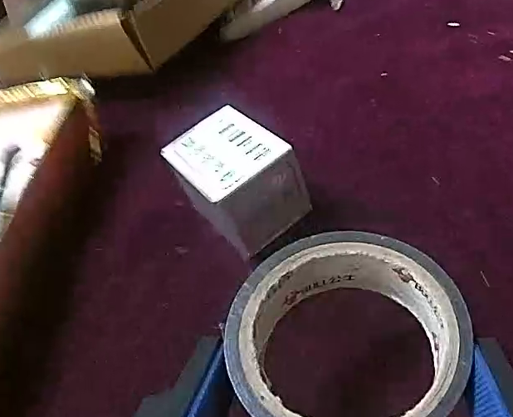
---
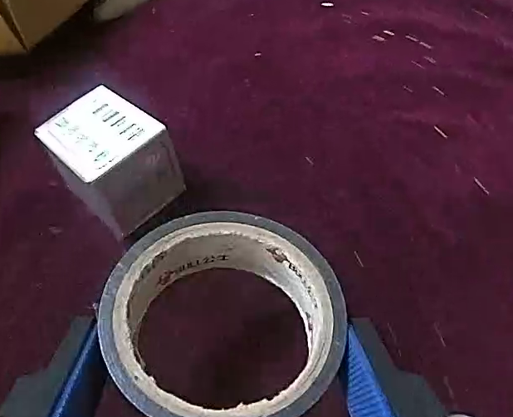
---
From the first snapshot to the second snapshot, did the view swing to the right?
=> Yes
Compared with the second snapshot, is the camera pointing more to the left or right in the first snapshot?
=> Left
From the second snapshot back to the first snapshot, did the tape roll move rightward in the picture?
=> Yes
